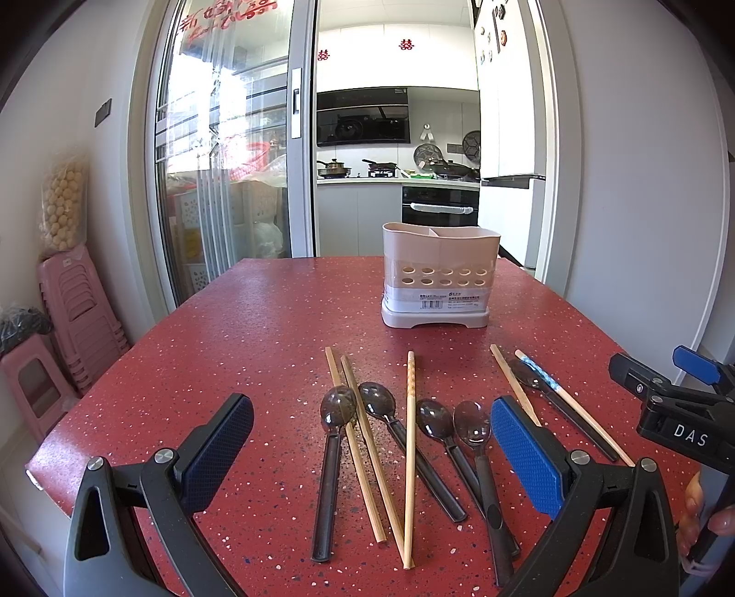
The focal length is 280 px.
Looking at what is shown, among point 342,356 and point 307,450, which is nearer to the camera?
point 307,450

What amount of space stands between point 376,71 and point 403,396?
93.29 inches

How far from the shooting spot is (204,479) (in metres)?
0.062

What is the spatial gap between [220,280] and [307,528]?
57.2 centimetres

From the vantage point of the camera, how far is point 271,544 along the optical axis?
0.127 m

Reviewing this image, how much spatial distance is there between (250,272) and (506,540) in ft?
2.214

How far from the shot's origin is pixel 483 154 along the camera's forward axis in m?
1.266

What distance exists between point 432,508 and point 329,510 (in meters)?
0.068

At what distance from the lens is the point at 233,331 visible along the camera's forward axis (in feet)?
1.228

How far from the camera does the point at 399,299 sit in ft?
1.204

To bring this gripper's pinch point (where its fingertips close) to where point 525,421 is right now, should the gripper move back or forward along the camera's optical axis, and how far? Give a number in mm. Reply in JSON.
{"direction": "back", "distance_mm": 49}

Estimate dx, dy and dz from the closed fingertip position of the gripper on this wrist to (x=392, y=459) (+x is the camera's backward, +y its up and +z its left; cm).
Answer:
(-6.5, -7.6, -1.7)

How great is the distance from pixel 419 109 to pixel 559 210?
214.3 cm

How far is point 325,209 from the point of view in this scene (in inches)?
82.52

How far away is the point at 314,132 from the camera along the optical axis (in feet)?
2.122

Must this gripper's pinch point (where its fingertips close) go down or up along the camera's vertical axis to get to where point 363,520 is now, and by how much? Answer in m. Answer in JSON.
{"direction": "down", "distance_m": 0.100}

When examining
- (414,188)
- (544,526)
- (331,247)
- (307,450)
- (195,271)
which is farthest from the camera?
(331,247)

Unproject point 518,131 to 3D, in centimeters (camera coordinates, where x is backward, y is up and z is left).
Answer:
(-69.1, 59.5, -48.2)

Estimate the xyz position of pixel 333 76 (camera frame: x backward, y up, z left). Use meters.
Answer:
(-1.660, 1.901, 0.299)

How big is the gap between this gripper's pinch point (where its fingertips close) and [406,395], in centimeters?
14.3

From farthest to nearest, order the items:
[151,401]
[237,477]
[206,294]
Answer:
[206,294], [151,401], [237,477]

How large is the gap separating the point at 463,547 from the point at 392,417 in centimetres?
12.9

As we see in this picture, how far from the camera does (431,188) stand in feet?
6.181

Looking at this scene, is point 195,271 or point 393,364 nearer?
point 393,364

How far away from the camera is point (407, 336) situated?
0.359 m

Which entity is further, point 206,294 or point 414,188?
point 414,188

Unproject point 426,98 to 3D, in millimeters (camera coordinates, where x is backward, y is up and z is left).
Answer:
(-1873, 1842, -472)
